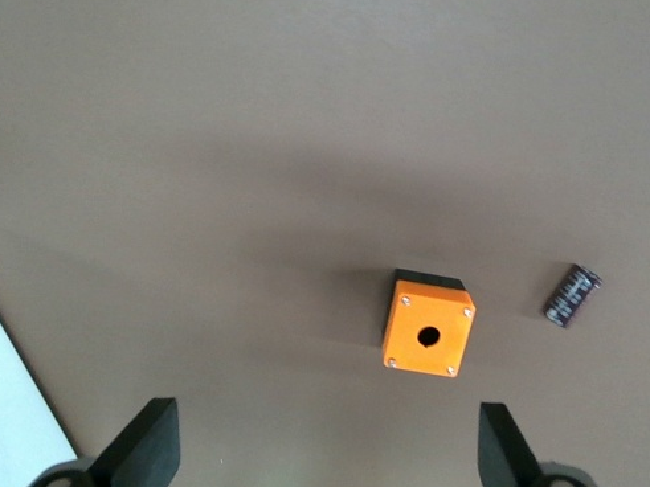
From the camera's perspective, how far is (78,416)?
0.604 metres

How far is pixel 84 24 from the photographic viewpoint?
46.3cm

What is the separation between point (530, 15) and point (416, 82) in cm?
11.6

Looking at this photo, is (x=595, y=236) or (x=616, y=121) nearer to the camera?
(x=616, y=121)

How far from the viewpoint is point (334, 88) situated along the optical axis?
466 millimetres

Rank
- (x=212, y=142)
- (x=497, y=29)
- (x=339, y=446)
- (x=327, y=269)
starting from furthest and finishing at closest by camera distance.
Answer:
(x=339, y=446) > (x=327, y=269) > (x=212, y=142) > (x=497, y=29)

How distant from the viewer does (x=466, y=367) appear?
21.81 inches

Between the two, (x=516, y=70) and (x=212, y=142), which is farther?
(x=212, y=142)

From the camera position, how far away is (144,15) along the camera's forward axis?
457mm

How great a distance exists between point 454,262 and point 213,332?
0.264 metres

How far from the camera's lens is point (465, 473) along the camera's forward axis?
0.602m

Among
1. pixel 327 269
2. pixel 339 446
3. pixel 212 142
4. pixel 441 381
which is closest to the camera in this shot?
pixel 212 142

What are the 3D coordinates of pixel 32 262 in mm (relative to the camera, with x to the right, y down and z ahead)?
(-295, 19, 543)

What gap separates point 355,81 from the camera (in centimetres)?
46.3

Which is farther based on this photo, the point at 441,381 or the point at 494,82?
the point at 441,381

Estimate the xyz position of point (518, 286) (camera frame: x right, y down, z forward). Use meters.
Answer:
(0.201, 0.045, 0.519)

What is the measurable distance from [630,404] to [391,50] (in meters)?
0.471

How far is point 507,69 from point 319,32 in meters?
0.174

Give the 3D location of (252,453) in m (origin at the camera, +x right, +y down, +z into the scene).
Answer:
(-0.083, 0.243, 0.608)

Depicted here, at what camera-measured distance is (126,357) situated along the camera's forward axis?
57.4 centimetres

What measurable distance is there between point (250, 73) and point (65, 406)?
0.425m

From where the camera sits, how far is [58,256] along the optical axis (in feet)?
1.768

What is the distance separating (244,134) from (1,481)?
40.2cm
